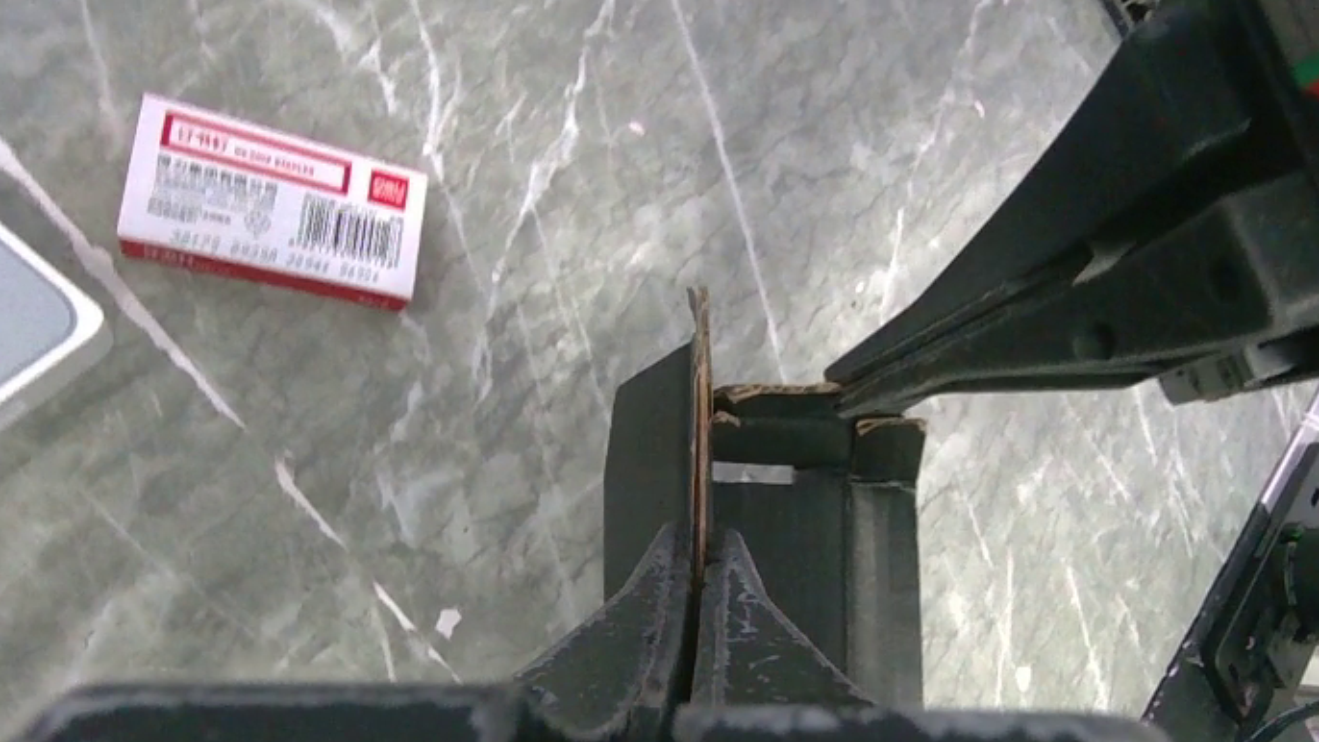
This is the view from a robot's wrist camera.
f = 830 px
To grasp the box, the gripper must open about 40 mm.
The range from the camera to the box is 213 mm.
